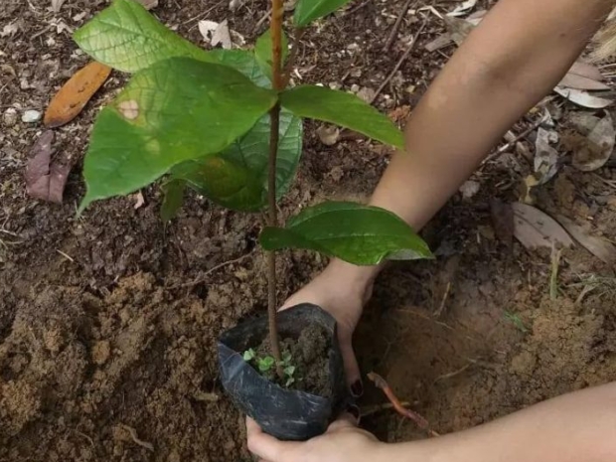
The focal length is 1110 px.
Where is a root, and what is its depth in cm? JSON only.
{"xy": [400, 405], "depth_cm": 135.7}
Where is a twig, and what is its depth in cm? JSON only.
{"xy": [208, 273], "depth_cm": 145.2}
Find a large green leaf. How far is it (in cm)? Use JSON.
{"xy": [169, 123], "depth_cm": 85.7}
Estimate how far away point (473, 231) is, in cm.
149.3
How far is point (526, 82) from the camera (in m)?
1.27
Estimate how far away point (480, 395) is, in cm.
140.1
